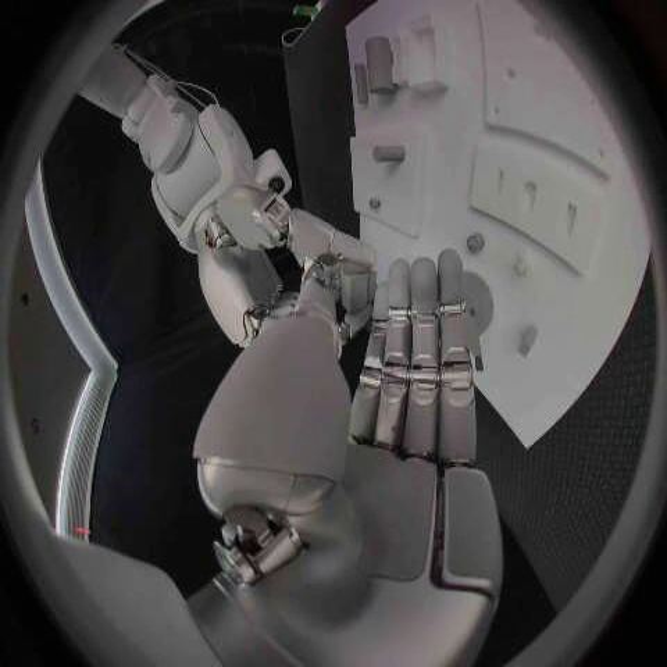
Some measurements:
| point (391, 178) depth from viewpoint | 8.3 in |
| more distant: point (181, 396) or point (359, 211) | point (181, 396) |
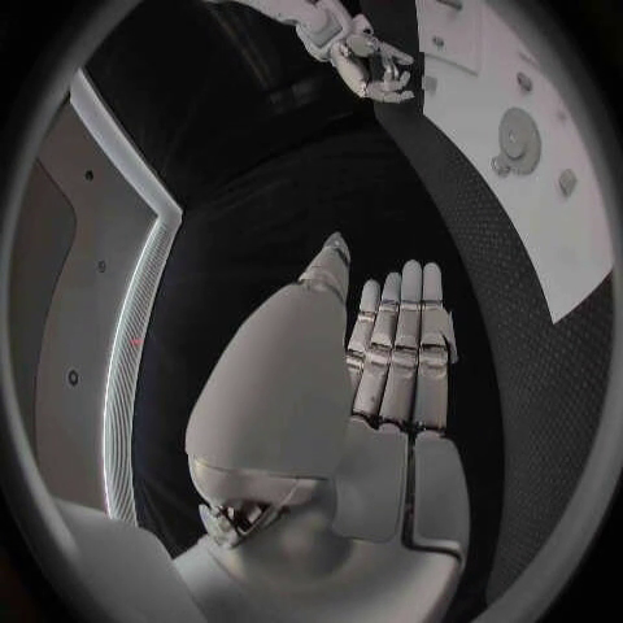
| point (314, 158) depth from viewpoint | 42.7 in |
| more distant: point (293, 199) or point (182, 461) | point (293, 199) |
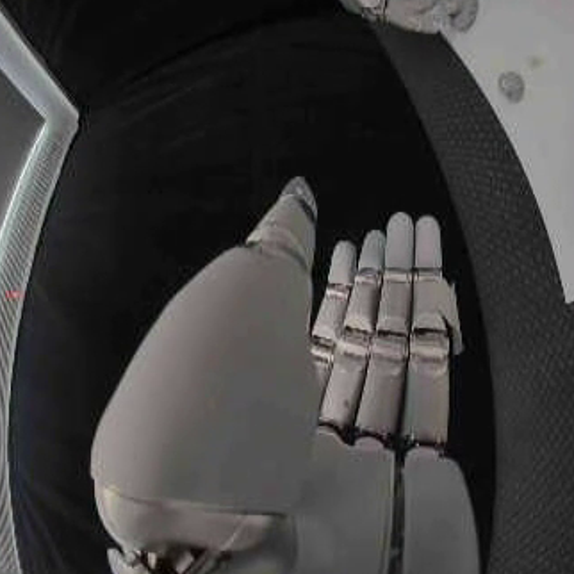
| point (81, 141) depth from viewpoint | 48.3 in |
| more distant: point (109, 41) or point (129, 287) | point (109, 41) |
